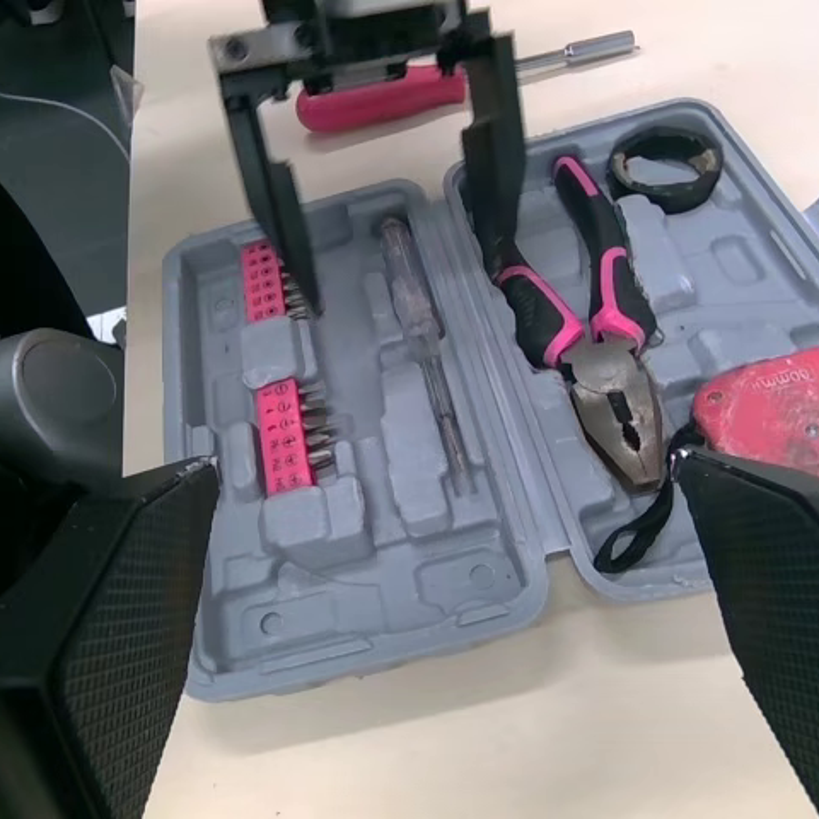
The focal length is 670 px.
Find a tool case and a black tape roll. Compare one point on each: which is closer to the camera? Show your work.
Tool case: at (374, 570), depth ≈ 21.6 cm
Black tape roll: at (656, 144), depth ≈ 28.3 cm
Comparison: 21.6 < 28.3
Closer to the camera: tool case
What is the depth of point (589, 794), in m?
0.18
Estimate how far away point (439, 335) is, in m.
0.25
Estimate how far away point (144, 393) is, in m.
0.28
